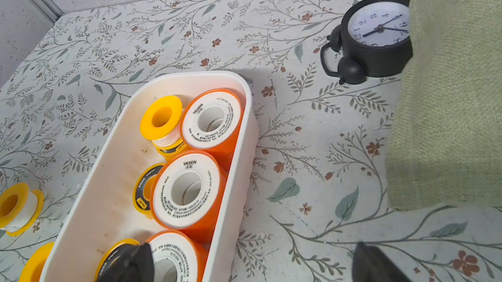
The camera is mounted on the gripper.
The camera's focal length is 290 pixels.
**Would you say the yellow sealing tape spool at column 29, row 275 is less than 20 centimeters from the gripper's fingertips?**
No

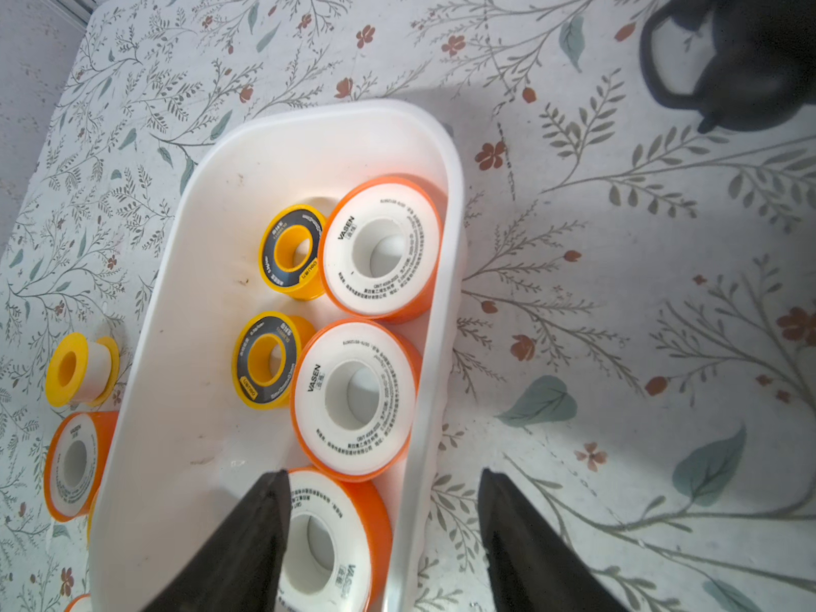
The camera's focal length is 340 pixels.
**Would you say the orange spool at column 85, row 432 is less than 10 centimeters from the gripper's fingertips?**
No

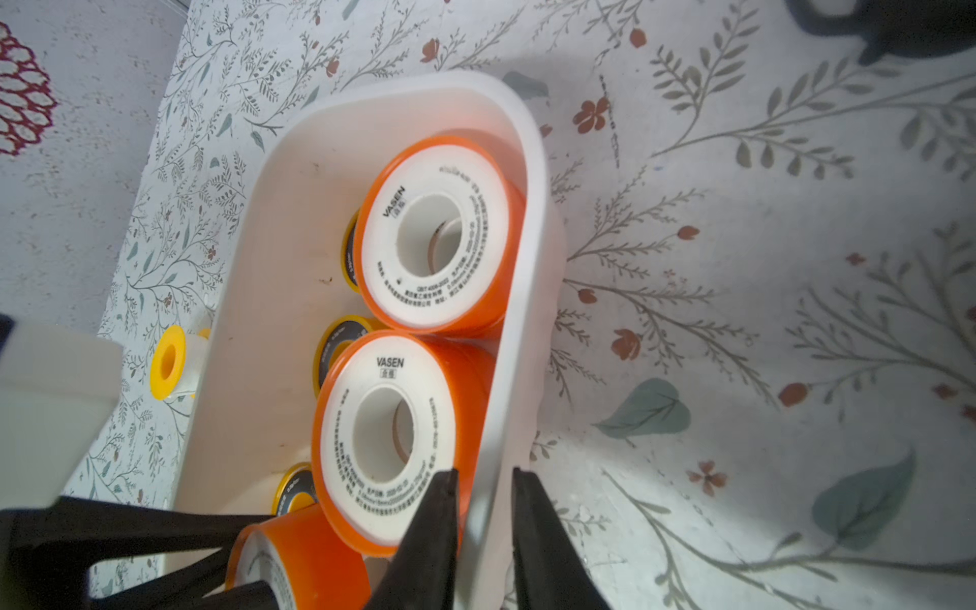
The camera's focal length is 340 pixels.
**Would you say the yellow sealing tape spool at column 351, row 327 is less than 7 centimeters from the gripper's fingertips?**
No

